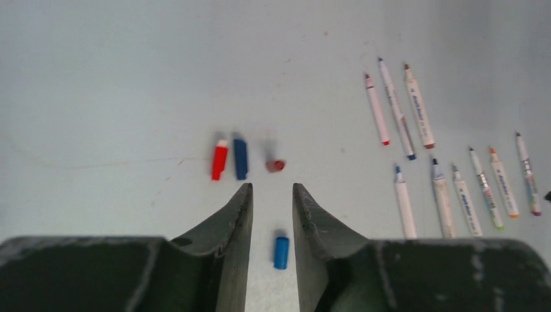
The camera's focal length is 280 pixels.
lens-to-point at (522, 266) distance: 3 centimeters
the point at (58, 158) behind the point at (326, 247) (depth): 17 centimeters
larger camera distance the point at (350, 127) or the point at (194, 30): the point at (350, 127)
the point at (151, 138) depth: 26 centimeters
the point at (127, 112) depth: 26 centimeters
